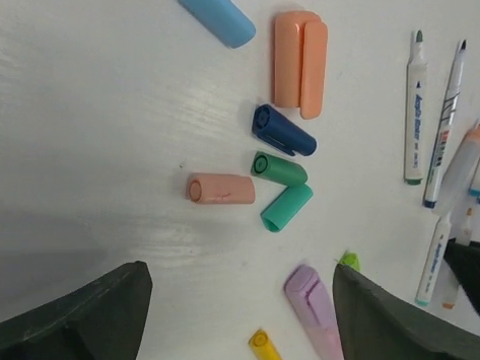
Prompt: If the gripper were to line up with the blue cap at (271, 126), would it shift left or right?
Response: right

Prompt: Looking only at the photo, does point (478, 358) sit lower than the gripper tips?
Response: yep

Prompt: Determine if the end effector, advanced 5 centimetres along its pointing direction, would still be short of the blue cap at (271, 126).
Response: yep

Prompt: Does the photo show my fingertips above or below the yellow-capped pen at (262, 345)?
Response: above

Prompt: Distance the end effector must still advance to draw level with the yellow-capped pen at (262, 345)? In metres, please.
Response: 0.011

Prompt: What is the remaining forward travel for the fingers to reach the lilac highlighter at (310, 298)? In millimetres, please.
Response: 34

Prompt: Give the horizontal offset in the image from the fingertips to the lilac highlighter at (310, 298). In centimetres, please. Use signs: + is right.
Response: 3.9

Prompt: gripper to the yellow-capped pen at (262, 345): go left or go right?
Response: right

